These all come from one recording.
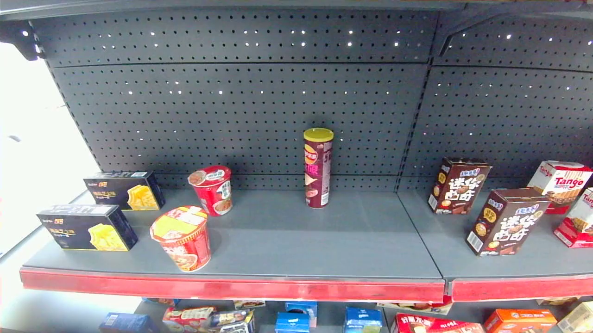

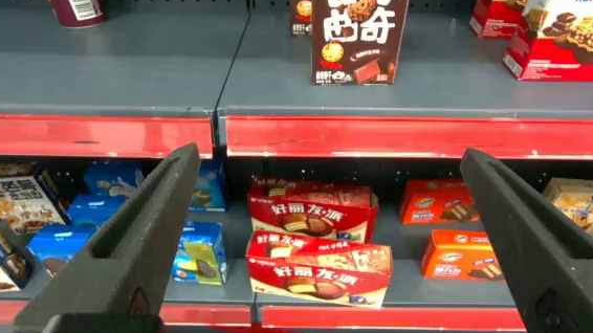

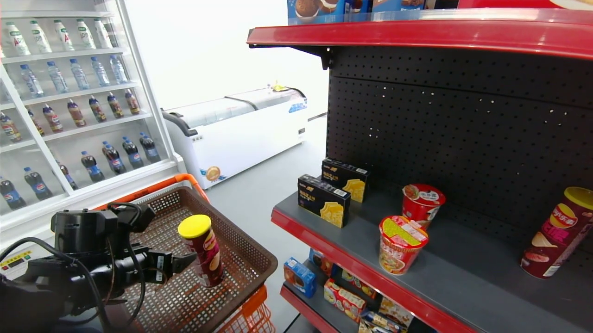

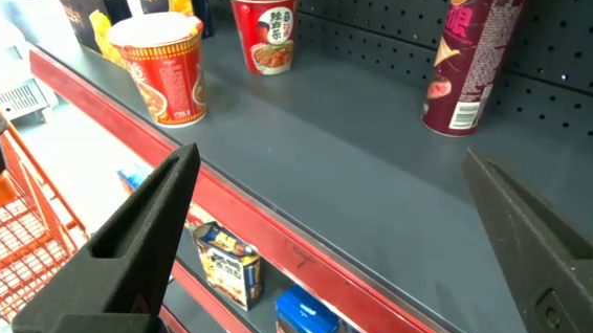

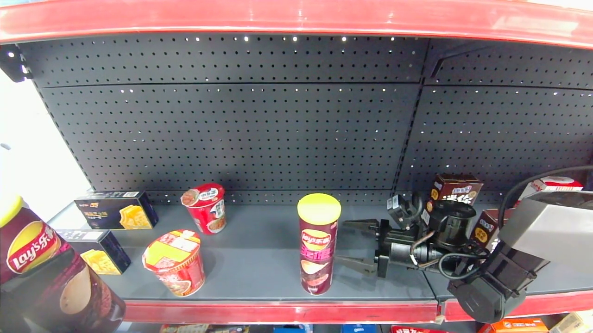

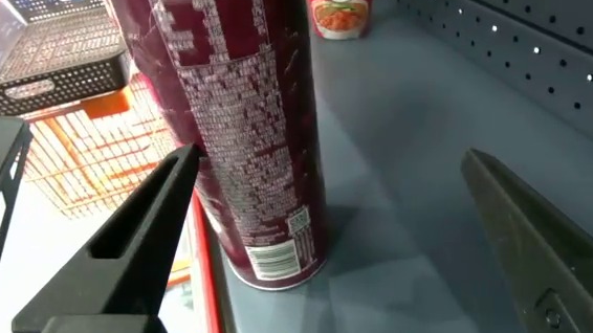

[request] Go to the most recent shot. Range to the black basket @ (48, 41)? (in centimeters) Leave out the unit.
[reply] 91.0
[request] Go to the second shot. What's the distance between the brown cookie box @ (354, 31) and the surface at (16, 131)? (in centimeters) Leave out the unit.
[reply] 37.2
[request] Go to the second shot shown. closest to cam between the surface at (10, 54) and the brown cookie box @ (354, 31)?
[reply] brown cookie box @ (354, 31)
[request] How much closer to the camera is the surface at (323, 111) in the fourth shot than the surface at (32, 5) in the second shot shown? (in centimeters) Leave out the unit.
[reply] 10.7
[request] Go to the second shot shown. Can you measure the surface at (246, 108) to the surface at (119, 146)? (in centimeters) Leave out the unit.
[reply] 14.3
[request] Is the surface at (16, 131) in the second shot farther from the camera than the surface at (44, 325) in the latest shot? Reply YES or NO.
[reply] YES
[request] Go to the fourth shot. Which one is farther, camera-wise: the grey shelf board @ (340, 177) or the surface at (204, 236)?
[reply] surface at (204, 236)
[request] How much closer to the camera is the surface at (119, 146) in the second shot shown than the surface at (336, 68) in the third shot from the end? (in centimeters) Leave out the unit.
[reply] 18.0
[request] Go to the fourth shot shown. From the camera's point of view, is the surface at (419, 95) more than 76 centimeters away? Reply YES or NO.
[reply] NO
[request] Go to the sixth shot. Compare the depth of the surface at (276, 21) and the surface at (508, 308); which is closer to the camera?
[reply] surface at (276, 21)
